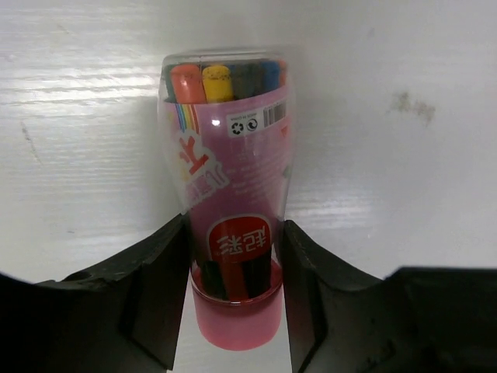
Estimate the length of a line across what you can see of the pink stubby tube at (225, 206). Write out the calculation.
Actual span ≈ 13.2 cm
Edges: (225, 49), (225, 349)
Span in pixels = 349 − 49 = 300 px
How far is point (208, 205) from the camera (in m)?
0.108
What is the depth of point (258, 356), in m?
0.197
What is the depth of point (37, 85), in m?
0.120
